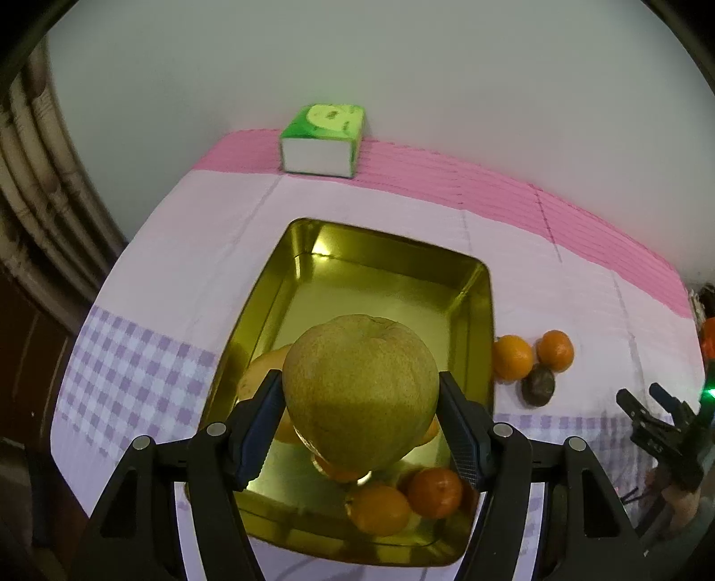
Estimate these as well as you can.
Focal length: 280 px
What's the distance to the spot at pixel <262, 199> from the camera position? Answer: Approximately 302 millimetres
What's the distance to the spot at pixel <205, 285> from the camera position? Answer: Approximately 234 millimetres
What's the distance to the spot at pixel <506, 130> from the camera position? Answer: Approximately 327 millimetres
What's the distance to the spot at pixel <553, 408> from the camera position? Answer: Approximately 198 millimetres
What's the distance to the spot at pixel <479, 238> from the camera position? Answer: Approximately 299 millimetres
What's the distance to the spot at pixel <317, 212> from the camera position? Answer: Approximately 296 millimetres
